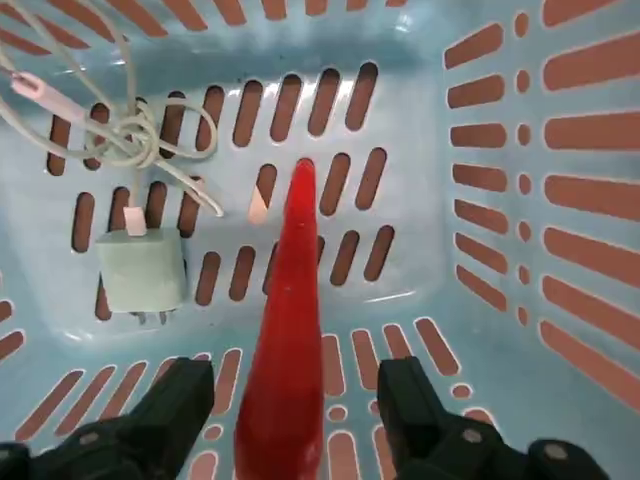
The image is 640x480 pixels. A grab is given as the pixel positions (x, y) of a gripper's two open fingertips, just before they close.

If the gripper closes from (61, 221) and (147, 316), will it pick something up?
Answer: No

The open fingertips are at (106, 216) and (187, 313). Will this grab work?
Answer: Yes

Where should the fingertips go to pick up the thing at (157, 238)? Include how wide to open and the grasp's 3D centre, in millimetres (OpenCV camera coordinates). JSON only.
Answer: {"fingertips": [[79, 272], [221, 253]], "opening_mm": 87, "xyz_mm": [-104, 11, 232]}

